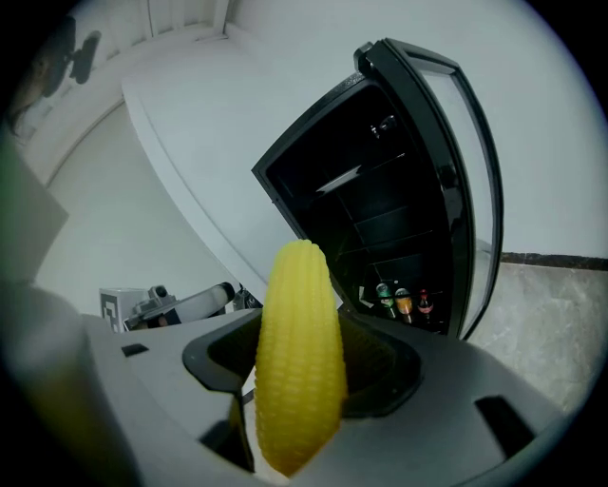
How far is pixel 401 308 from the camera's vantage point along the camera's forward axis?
1.749 feet

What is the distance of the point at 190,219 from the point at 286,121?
84.6 cm

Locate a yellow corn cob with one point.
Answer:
[298,358]

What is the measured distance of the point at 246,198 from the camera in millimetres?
726

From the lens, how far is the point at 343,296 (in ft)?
1.60

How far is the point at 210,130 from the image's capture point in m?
0.61

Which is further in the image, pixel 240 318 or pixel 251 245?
pixel 251 245

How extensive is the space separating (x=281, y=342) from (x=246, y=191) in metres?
0.79

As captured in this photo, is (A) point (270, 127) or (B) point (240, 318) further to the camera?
(A) point (270, 127)

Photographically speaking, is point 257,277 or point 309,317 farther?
point 257,277

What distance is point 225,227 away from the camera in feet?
2.25

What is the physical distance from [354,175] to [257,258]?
2.027 ft

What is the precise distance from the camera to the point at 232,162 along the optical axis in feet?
2.24

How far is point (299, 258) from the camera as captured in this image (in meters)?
0.11

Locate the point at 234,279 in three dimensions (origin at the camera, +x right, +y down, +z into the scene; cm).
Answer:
(-49.2, 27.1, 93.2)

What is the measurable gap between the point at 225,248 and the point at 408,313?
3.068ft

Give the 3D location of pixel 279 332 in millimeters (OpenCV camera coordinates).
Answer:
(-15, 55, 77)

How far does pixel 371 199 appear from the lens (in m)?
0.55
